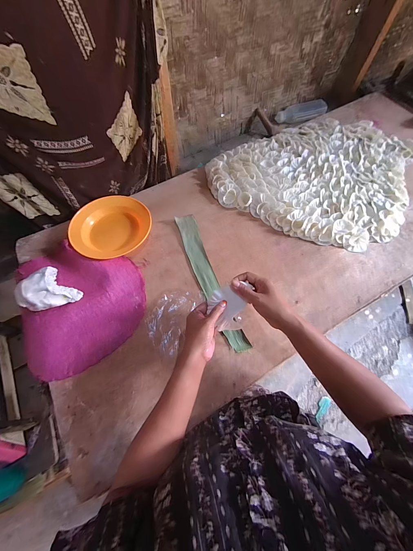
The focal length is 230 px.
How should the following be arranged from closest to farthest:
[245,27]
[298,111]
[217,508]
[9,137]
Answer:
[217,508] → [9,137] → [245,27] → [298,111]

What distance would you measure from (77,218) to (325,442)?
72.6 cm

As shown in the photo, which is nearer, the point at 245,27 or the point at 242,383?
the point at 242,383

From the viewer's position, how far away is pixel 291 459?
0.863ft

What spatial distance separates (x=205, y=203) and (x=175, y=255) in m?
0.202

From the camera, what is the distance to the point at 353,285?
1.979 feet

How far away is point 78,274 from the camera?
60.6 cm

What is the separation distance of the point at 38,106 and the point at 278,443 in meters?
0.739

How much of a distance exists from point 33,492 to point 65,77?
38.85 inches

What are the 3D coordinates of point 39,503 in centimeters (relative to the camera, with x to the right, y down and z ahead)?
(-84.3, 114.8, 117.6)

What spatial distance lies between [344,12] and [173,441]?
1372 mm

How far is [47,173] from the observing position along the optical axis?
589mm

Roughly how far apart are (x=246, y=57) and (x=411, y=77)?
0.665 m

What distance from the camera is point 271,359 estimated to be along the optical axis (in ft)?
1.726

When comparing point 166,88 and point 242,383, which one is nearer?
point 242,383

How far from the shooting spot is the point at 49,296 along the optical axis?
21.04 inches

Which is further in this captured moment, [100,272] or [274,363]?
[100,272]

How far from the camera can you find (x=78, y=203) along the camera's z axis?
68.9 cm

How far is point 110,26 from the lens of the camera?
45.2cm

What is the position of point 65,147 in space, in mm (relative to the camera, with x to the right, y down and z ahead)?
(-344, -314, 570)

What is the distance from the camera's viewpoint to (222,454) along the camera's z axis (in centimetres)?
29.1

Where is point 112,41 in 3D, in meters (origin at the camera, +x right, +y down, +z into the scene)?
(-0.190, -0.471, 0.470)

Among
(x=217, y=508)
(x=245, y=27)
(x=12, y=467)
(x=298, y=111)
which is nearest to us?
(x=217, y=508)
